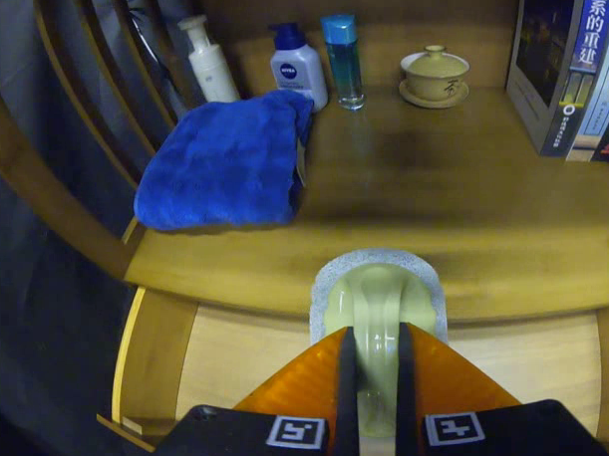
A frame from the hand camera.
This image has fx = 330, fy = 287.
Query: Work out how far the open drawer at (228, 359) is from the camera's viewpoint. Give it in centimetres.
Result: about 33.2 cm
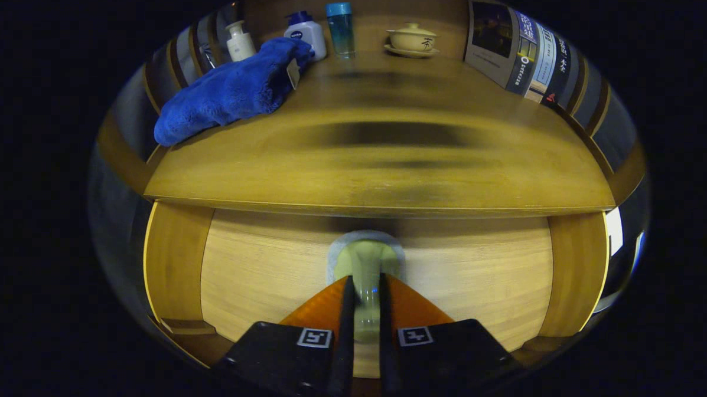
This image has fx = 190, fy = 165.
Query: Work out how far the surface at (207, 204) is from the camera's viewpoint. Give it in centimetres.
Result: about 9.9 cm
